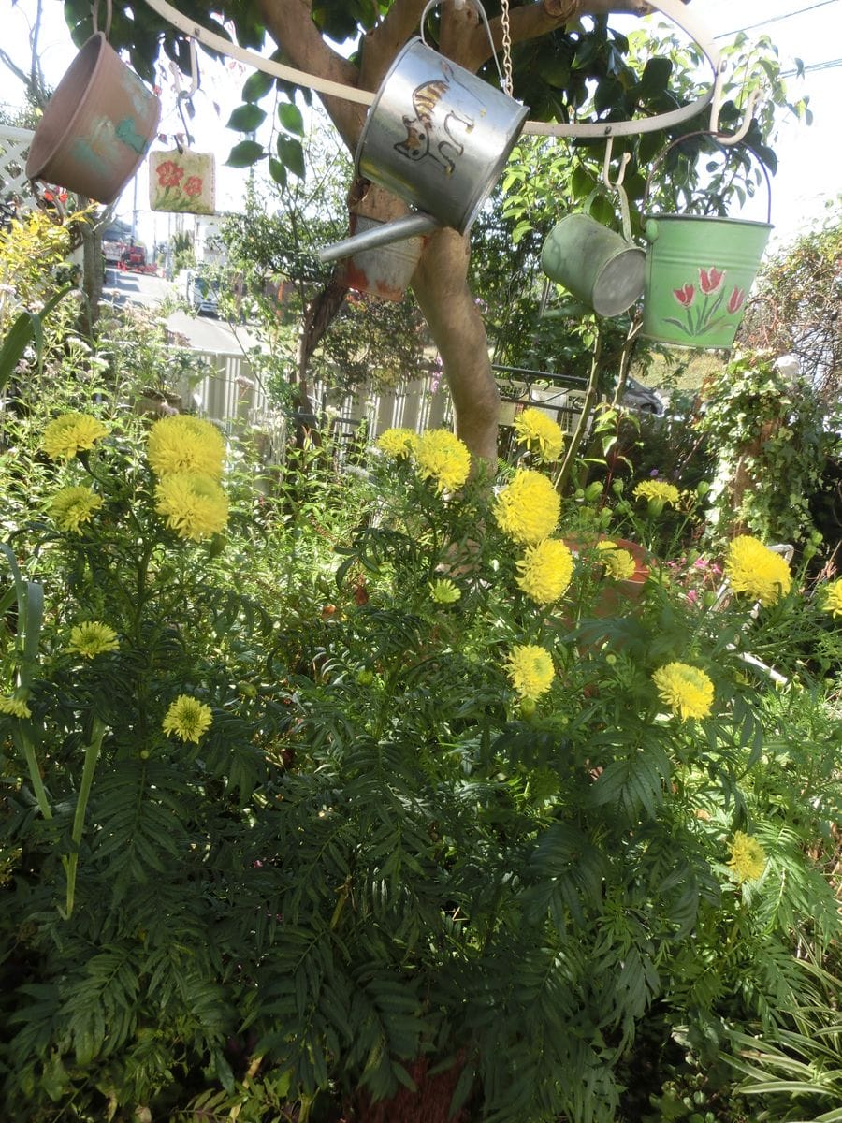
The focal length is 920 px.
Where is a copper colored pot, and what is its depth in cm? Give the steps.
Position in the image: (94, 125)
Edges: (75, 191), (116, 51)
Span in the image = sqrt((116 - 75)^2 + (191 - 51)^2) = 146 px
True span ≈ 14.7 cm
Distance from the camera = focal length * true span / span in the image = 920 * 14.7 / 146 = 92.6 cm
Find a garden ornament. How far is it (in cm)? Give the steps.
Position in the image: (700, 269)
Edges: (686, 346), (726, 137)
Span in the image = sqrt((726 - 686)^2 + (346 - 137)^2) = 213 px
True span ≈ 22.4 cm
Distance from the camera = focal length * true span / span in the image = 920 * 22.4 / 213 = 96.8 cm
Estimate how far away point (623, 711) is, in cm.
68.5
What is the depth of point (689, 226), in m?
0.939
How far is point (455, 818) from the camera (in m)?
0.746
